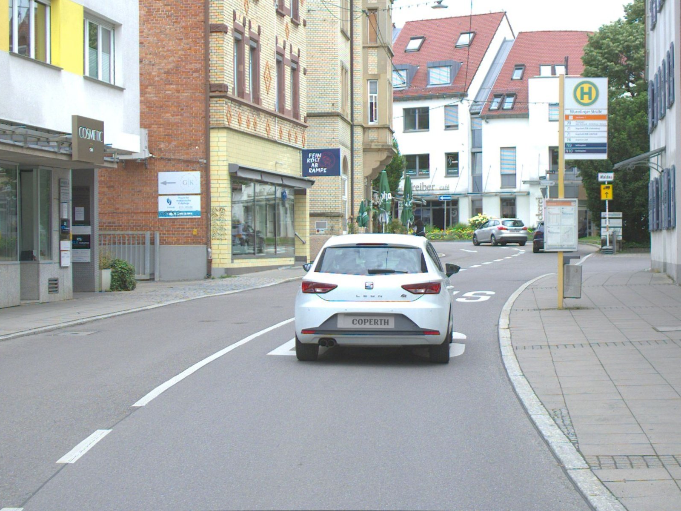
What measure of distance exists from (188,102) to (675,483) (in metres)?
32.0

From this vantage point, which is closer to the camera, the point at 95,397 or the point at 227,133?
the point at 95,397

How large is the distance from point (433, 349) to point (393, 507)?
7.15 m

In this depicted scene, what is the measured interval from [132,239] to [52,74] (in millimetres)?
13488

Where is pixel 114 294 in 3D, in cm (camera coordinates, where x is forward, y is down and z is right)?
(2990, 80, -465)

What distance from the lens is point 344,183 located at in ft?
182

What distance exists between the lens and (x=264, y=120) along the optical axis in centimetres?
4248

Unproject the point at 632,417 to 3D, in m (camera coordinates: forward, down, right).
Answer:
(11.90, 1.31, 2.38)

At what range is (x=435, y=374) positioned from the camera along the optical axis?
51.0 ft

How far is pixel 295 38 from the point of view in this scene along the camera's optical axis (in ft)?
152

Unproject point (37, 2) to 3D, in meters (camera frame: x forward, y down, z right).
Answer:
(28.73, -4.96, -6.00)

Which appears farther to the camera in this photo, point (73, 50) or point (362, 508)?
point (73, 50)

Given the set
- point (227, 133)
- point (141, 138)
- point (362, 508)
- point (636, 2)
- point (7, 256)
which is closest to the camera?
point (362, 508)

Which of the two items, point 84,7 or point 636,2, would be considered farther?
point 636,2

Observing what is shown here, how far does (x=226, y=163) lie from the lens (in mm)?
39635

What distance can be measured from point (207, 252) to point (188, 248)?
560mm

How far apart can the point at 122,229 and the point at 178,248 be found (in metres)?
1.68

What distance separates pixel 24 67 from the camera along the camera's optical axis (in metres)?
25.7

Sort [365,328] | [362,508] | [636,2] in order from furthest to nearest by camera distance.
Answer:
[636,2], [365,328], [362,508]

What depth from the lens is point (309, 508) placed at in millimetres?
8255

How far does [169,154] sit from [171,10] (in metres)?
3.91

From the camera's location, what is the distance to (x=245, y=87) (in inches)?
1592

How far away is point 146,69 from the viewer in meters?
32.5
